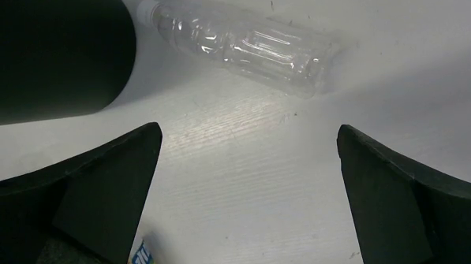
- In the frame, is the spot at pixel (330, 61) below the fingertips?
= no
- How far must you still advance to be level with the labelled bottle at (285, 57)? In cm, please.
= 16.3
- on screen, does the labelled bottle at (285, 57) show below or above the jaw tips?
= above
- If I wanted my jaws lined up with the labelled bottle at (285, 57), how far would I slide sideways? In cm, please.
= 3.2 to the right
